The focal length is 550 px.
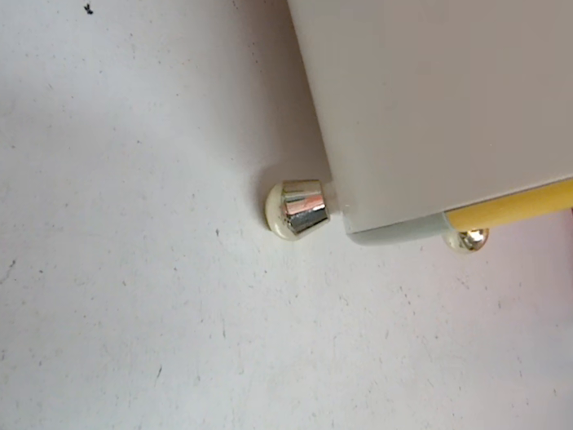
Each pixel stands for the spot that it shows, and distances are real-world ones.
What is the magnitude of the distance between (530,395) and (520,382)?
0.025 m

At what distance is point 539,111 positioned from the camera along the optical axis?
0.155 metres

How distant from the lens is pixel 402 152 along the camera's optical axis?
19.1 centimetres

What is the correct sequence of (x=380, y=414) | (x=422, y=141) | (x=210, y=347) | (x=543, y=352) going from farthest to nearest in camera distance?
(x=543, y=352), (x=380, y=414), (x=210, y=347), (x=422, y=141)

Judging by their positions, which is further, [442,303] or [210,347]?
[442,303]

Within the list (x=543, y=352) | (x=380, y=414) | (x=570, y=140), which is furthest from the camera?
(x=543, y=352)

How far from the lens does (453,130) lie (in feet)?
0.572

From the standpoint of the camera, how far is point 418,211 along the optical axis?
191mm

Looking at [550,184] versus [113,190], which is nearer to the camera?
[550,184]

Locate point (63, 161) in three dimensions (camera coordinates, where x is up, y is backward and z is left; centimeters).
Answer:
(1.7, -17.9, 7.5)

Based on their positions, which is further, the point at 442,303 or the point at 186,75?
the point at 442,303

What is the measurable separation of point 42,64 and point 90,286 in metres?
0.071

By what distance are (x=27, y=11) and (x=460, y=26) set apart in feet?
0.464

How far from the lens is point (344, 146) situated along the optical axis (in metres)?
0.216

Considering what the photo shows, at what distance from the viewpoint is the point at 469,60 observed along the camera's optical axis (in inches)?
6.58

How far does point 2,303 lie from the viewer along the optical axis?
0.156 m

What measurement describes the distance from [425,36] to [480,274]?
0.301 metres

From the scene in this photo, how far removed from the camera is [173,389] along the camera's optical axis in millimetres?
196

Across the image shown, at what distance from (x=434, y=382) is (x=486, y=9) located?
0.791ft

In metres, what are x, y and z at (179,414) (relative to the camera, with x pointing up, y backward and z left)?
(-0.066, -0.196, 0.038)

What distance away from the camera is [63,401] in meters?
0.165

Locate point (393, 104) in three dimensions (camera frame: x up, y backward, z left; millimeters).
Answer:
(36, -191, -37)

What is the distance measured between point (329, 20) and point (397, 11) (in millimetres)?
34
